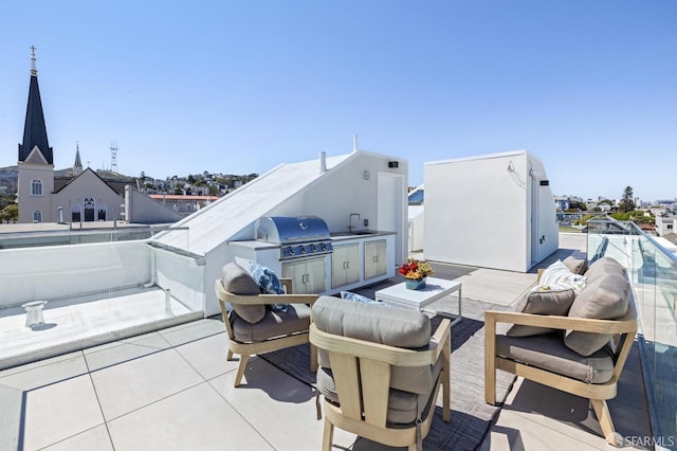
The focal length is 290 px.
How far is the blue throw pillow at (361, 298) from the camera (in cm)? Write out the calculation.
Endpoints: (339, 294), (390, 305)
True span ≈ 35.4 cm
Apparent span = sqrt((390 - 339)^2 + (305 - 294)^2) = 52 px
Distance from the camera = focal length * true span / apparent span = 290 * 35.4 / 52 = 197.4 cm
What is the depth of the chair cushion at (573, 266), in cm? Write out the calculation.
Endpoints: (561, 261), (587, 268)
True span ≈ 30.8 cm
Apparent span = sqrt((587 - 561)^2 + (268 - 261)^2) = 27 px
Distance from the camera = focal length * true span / apparent span = 290 * 30.8 / 27 = 330.8 cm
